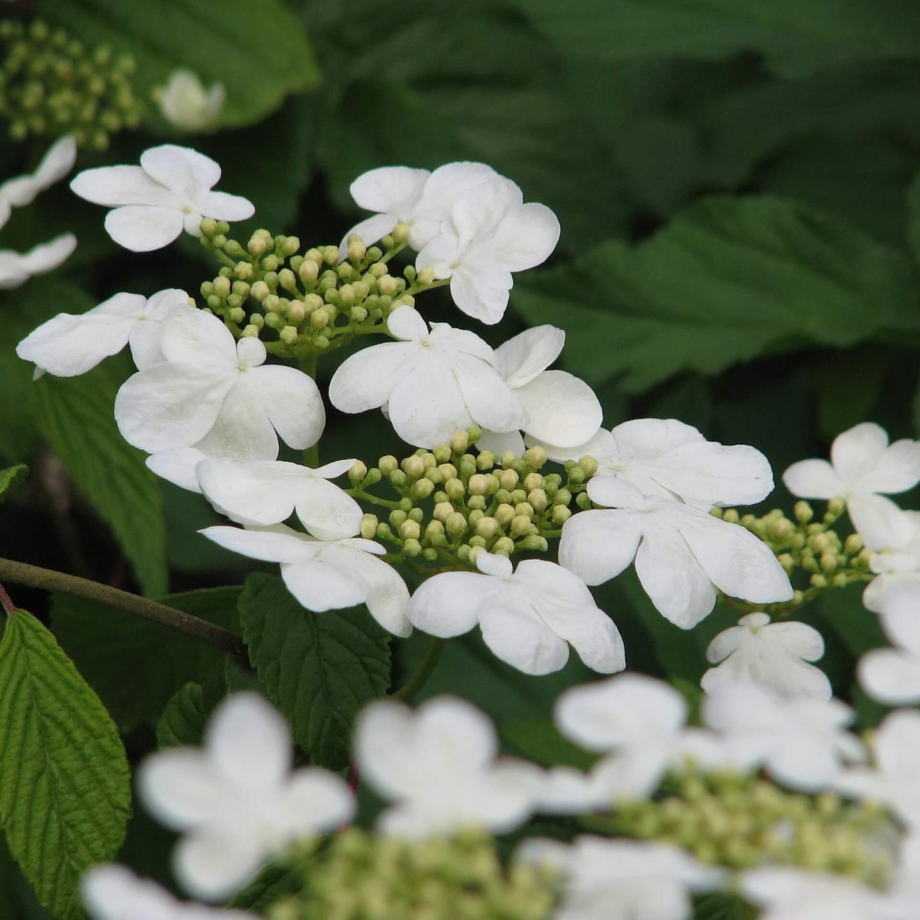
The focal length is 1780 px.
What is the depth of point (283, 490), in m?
0.255
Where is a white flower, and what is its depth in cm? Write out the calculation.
Pixel: (670, 551)
Endpoints: (567, 522), (791, 590)
Size in pixels = sqrt((791 - 567)**2 + (590 - 522)**2) = 234 px
True size ~ 3.4 cm
Distance from the camera = focal length * true size / size in pixels = 1780 * 3.4 / 234 = 25.9 cm
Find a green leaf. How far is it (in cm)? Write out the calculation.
Pixel: (106, 466)
Endpoints: (49, 374), (166, 586)
Size in pixels = sqrt((166 - 49)**2 + (586 - 374)**2) = 242 px
True size ~ 4.5 cm
Distance from the camera = focal length * true size / size in pixels = 1780 * 4.5 / 242 = 33.1 cm
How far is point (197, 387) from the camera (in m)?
0.262
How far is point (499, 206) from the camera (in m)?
0.288
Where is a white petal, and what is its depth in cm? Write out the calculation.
Pixel: (371, 376)
Endpoints: (332, 403), (415, 345)
Size in pixels = sqrt((415 - 332)**2 + (403 - 345)**2) = 101 px
True size ~ 1.5 cm
Distance from the camera = focal length * true size / size in pixels = 1780 * 1.5 / 101 = 26.4 cm
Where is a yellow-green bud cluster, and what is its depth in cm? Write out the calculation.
Pixel: (762, 826)
Endpoints: (618, 807), (889, 854)
Size in pixels = sqrt((889 - 618)**2 + (854 - 807)**2) = 275 px
True size ~ 3.1 cm
Distance from the camera = focal length * true size / size in pixels = 1780 * 3.1 / 275 = 20.1 cm
